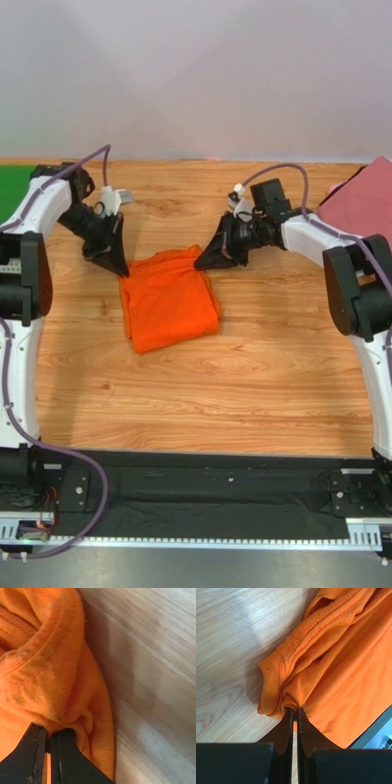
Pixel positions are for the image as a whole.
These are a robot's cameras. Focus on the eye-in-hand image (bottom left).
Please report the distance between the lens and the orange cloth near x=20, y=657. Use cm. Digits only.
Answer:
12.6
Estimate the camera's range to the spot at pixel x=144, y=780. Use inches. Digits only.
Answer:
5.7
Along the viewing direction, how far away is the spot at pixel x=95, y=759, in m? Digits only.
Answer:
0.144
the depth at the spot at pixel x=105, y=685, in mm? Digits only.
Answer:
136
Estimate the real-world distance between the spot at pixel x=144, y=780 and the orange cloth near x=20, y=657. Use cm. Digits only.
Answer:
7.2
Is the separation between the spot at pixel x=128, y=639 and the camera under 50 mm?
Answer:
No.
